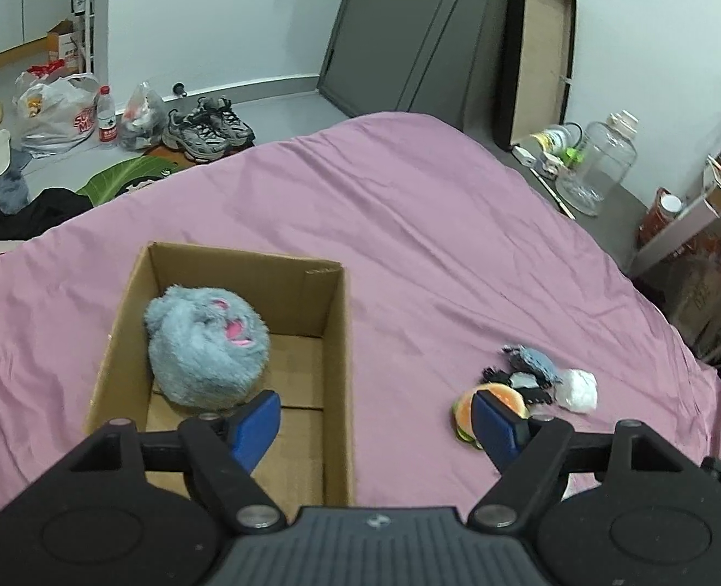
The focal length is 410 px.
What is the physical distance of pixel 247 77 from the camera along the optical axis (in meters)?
1.32

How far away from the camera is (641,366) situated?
0.43 m

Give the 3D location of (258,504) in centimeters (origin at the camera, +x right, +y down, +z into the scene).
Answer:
(-1.8, 3.7, 6.3)

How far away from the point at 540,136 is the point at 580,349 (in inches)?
21.54

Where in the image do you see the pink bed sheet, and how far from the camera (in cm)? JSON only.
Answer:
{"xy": [409, 221], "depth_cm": 47.0}

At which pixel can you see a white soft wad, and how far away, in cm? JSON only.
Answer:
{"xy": [576, 388], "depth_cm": 34.9}

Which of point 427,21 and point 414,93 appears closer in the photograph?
point 427,21

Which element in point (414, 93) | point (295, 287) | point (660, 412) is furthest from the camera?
point (414, 93)

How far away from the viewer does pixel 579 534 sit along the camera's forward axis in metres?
0.05

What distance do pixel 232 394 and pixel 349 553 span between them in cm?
22.1

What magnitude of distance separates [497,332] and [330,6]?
146.5cm

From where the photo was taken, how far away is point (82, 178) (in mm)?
939

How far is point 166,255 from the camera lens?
26.7 centimetres

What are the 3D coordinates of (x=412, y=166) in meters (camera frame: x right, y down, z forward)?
(0.071, -0.177, 0.547)

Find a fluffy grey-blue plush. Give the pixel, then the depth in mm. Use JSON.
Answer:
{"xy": [207, 352], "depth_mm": 245}

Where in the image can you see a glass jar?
(597, 166)

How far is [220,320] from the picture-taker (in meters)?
0.28

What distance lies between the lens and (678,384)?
430 mm

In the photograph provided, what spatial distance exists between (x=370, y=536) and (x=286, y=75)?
65.72 inches

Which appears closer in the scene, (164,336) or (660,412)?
(164,336)

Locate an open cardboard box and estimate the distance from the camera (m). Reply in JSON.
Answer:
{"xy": [338, 352], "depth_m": 0.258}

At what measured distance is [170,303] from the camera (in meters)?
0.26

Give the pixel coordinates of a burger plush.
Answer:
[465, 411]
